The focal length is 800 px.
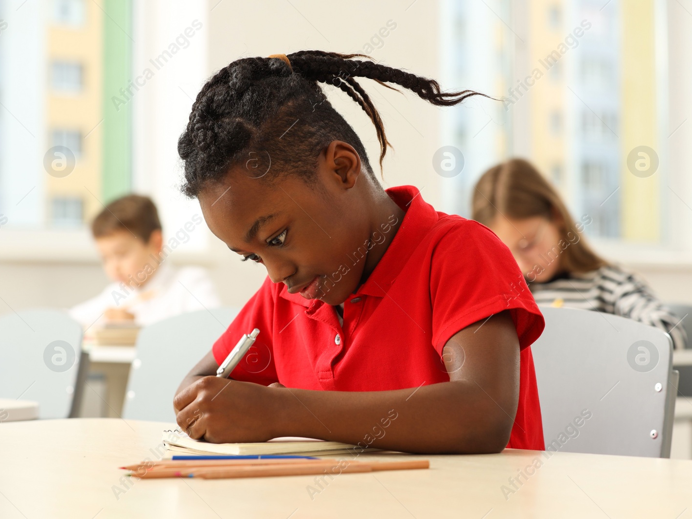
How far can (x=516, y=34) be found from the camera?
169 inches

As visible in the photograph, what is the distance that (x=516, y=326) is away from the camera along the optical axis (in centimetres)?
89

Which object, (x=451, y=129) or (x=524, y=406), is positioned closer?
(x=524, y=406)

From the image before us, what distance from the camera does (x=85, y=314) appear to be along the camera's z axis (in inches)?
115

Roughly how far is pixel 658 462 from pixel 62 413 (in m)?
1.44

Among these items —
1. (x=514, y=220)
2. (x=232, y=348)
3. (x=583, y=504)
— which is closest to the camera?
(x=583, y=504)

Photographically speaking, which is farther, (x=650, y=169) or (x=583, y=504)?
(x=650, y=169)

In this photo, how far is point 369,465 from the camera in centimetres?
68

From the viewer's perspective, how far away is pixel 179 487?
2.06ft

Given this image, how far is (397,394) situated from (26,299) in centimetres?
261

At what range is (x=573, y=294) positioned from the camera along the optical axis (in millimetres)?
2513

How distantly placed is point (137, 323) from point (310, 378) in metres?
1.54

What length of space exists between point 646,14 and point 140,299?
136 inches

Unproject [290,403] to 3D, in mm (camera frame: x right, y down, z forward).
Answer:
(-55, 144, 804)

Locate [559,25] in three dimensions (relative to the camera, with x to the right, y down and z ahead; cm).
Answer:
(117, -128, 440)

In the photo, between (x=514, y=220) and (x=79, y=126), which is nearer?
(x=514, y=220)

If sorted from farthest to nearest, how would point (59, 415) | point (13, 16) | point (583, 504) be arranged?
point (13, 16), point (59, 415), point (583, 504)

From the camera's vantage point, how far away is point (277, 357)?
1164 millimetres

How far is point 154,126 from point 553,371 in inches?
107

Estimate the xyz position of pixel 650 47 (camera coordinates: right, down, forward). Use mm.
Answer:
(1793, -1244, 4706)

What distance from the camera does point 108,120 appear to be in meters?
3.41

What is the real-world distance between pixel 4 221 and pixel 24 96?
20.1 inches

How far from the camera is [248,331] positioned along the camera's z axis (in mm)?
1202
